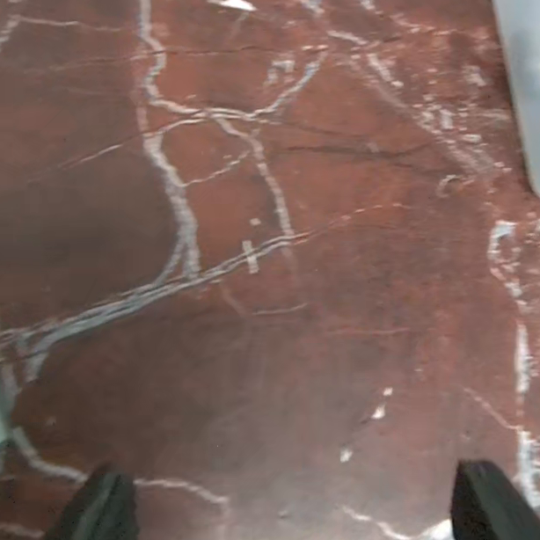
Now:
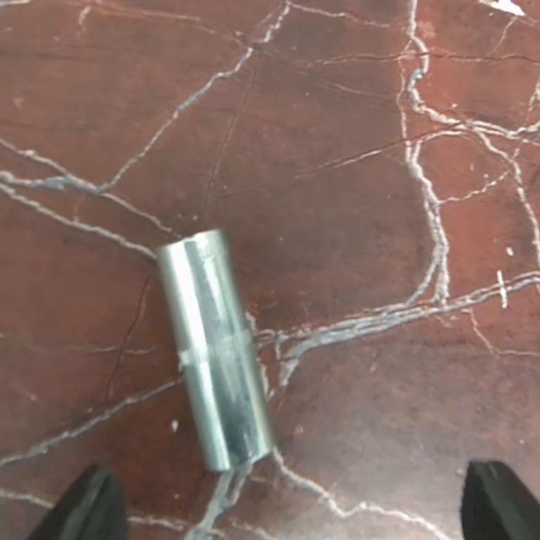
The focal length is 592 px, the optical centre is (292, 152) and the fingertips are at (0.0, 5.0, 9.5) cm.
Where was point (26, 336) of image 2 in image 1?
out of view
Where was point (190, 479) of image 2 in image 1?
out of view
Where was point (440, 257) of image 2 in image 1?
[187, 235]
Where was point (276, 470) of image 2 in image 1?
[27, 465]
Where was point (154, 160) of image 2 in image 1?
out of view
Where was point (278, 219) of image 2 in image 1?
[15, 222]
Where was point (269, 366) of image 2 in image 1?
[14, 364]
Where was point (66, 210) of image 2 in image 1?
out of view
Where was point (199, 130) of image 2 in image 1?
out of view
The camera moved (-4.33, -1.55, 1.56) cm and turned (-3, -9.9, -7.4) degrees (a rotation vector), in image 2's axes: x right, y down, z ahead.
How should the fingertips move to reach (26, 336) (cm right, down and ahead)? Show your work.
Match in image 1: out of view, so can't triangulate
Estimated depth: about 13.6 cm
Right of the camera: about -6.1 cm
Down from the camera: about 4.0 cm
Offset = (right, down, depth) - fingertips = (-6.1, 4.0, 13.6) - (0.0, 5.0, 9.5) = (-6.1, -1.0, 4.1) cm
Between the fingers? no
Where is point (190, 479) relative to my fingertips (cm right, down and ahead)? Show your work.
Match in image 1: out of view, so can't triangulate
Estimated depth: about 13.8 cm
Right of the camera: about -2.4 cm
Down from the camera: about 7.2 cm
Offset = (right, down, depth) - fingertips = (-2.4, 7.2, 13.8) - (0.0, 5.0, 9.5) = (-2.4, 2.2, 4.3) cm
Between the fingers? no
